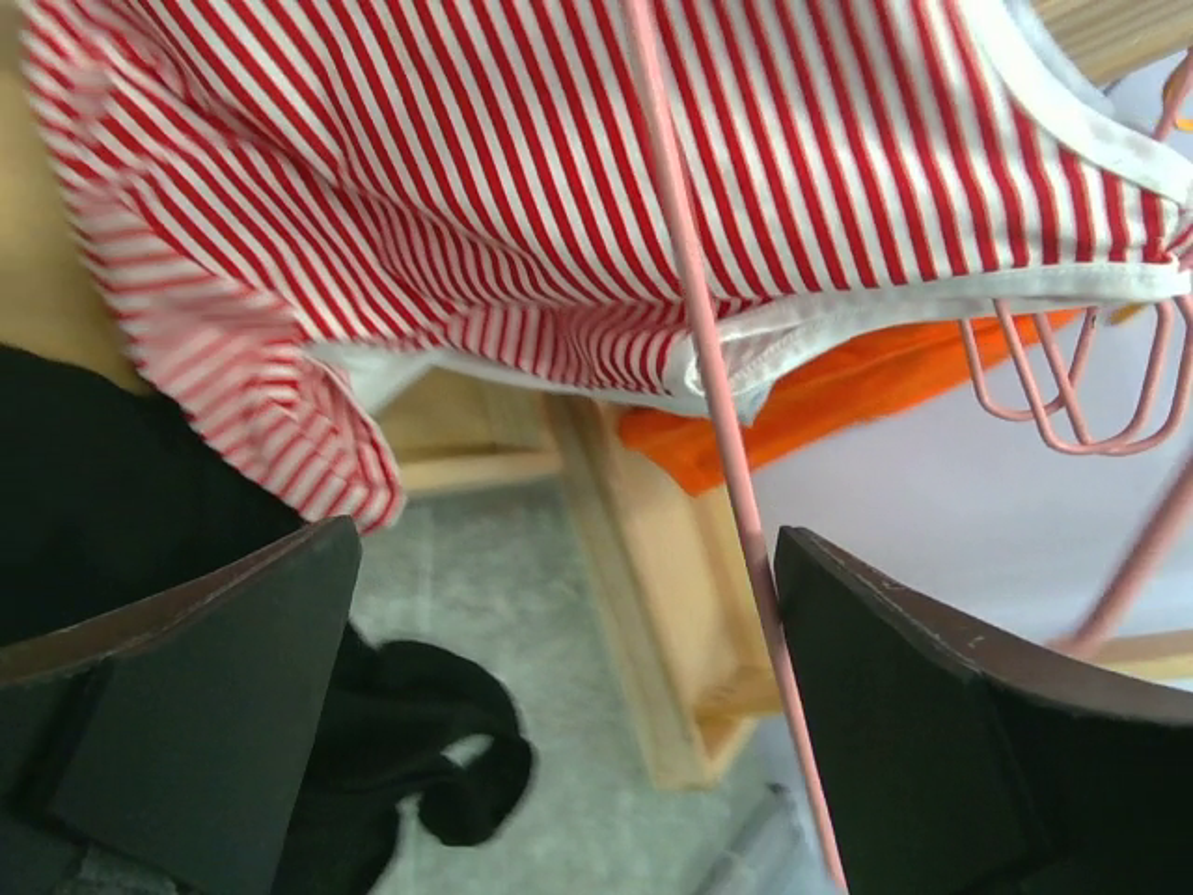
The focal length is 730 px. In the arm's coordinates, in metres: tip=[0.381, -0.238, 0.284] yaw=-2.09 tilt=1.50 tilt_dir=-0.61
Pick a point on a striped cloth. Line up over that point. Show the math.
Striped cloth: pixel (560, 168)
Where the gripper would land: (41, 709)
Offset right in the picture ≈ 0.018 m
Offset up in the picture ≈ 0.161 m
Picture right, in the arm's axes = (cos(yaw), sin(yaw)) = (cos(-2.09), sin(-2.09)) = (-0.496, -0.868)
Picture up, in the arm's axes = (-sin(yaw), cos(yaw)) = (0.868, -0.496)
Move = offset right × picture right + offset up × picture up = 0.018 × (-0.496, -0.868) + 0.161 × (0.868, -0.496) = (0.131, -0.095) m
New position = tip + move = (0.381, -0.238) + (0.131, -0.095) = (0.512, -0.333) m
Length of the move = √(0.131² + (-0.095)²) = 0.162 m
Lined up before moving (within 0.02 m)? 0.162 ≥ 0.02, so no
